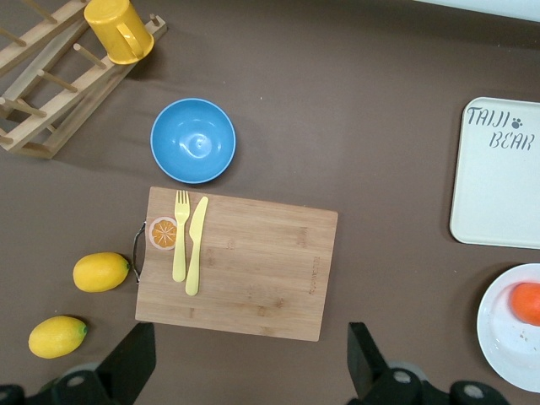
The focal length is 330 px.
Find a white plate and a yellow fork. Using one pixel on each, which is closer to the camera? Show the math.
White plate: pixel (509, 341), depth ≈ 61.7 cm
Yellow fork: pixel (182, 198), depth ≈ 56.1 cm
Comparison: 56.1 < 61.7
Closer: yellow fork
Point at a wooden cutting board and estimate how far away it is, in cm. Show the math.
Position in the image: (267, 251)
Edges: (145, 253), (328, 276)
Span in the image = √((328 - 145)² + (276 - 253)²) = 184 px
True span ≈ 32.5 cm
Distance = focal length × true span / span in the image = 330 × 32.5 / 184 = 58.3 cm
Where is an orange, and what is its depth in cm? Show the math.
Position in the image: (526, 294)
Edges: (524, 283), (524, 321)
Span in the image = 321 - 283 = 38 px
True span ≈ 7.0 cm
Distance = focal length × true span / span in the image = 330 × 7.0 / 38 = 60.8 cm
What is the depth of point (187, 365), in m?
0.594
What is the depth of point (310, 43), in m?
0.570
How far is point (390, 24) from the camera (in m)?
0.575
